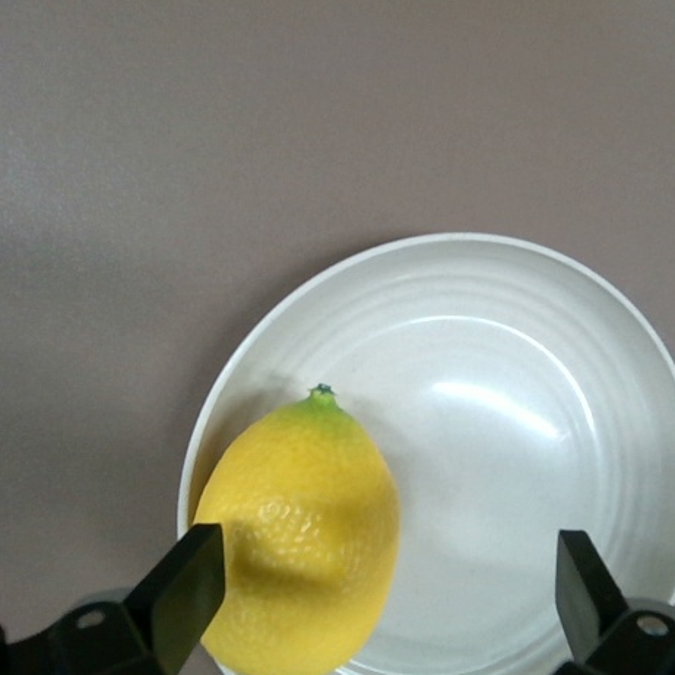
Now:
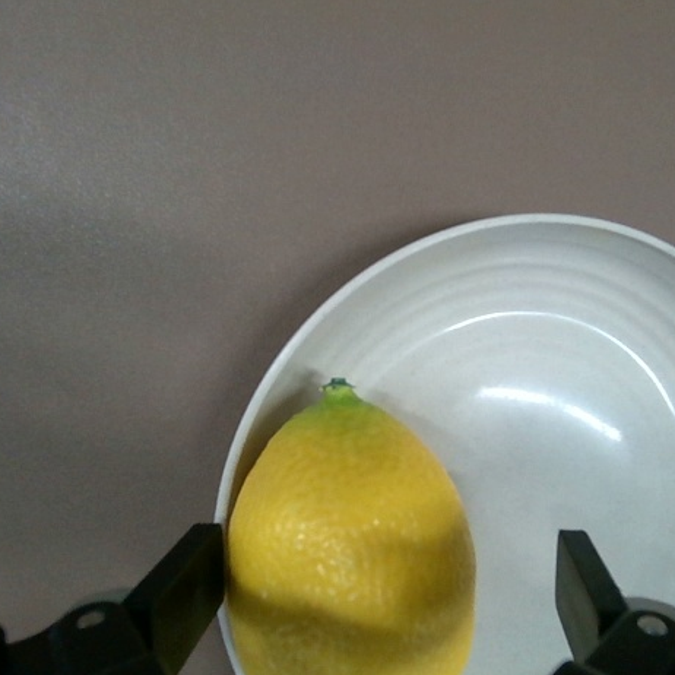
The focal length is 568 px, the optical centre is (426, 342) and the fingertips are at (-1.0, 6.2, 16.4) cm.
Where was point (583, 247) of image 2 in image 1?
[502, 261]
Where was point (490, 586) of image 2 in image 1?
[425, 557]
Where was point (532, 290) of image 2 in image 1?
[454, 297]
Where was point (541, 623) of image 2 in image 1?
[471, 590]
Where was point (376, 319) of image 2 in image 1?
[318, 322]
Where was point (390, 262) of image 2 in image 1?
[328, 274]
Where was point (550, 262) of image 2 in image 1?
[468, 273]
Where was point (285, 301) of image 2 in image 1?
[241, 308]
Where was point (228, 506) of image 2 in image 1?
[193, 486]
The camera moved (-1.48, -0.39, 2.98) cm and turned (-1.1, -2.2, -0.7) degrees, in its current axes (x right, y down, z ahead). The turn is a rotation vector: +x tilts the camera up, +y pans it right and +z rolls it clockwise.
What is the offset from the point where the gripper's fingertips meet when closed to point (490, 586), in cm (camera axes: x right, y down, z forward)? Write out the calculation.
Same point in image 1: (425, 557)
Lens distortion: small
With the camera's turn undone = (425, 557) rotated by (1.1, 2.2, 0.7) degrees = (444, 545)
Parallax in x = 444 - 490 = -46 px
Pixels from centre = 444 - 426 = 18 px
Depth = (focal length * move right - pixels from centre * move ahead) / parallax = (568 * (-1.48) - 18 * 2.98) / (-46) = (-840.64 - 53.64) / (-46) = -894.28 / (-46) = 19.4 cm
Right of the camera = (x - centre x) * depth / focal length = (490 - 426) * 19.4 / 568 = 2.2 cm
Down from the camera = (y - centre y) * depth / focal length = (586 - 342) * 19.4 / 568 = 8.3 cm
From the fingertips = (right, down, depth) - fingertips = (2.2, 8.3, 19.4) - (-1.0, 6.2, 16.4) = (3.2, 2.1, 3.0) cm
Between the fingers? no
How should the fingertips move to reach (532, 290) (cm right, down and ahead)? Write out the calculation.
Same point in image 1: (454, 297)
Lens distortion: small
With the camera's turn undone = (454, 297) rotated by (1.1, 2.2, 0.7) degrees = (477, 286)
Parallax in x = 477 - 532 = -55 px
Pixels from centre = 477 - 426 = 51 px
Depth = (focal length * move right - pixels from centre * move ahead) / parallax = (568 * (-1.48) - 51 * 2.98) / (-55) = (-840.64 - 151.98) / (-55) = -992.62 / (-55) = 18.0 cm
Right of the camera = (x - centre x) * depth / focal length = (532 - 426) * 18.0 / 568 = 3.4 cm
Down from the camera = (y - centre y) * depth / focal length = (290 - 342) * 18.0 / 568 = -1.6 cm
From the fingertips = (right, down, depth) - fingertips = (3.4, -1.6, 18.0) - (-1.0, 6.2, 16.4) = (4.4, -7.8, 1.6) cm
Between the fingers? no
